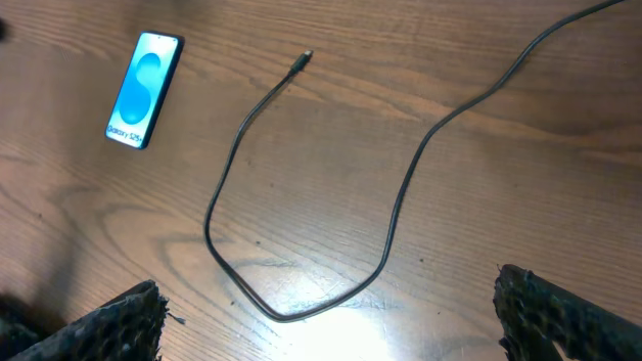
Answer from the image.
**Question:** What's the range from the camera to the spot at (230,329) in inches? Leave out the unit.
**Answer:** 14.4

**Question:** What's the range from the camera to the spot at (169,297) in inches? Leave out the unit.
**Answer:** 15.6

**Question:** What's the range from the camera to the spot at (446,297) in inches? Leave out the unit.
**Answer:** 12.1

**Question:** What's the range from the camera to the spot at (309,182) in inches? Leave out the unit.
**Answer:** 14.2

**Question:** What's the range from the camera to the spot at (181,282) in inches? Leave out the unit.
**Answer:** 15.5

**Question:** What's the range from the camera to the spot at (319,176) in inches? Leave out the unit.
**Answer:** 14.1

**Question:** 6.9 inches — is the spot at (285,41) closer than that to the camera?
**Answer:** no

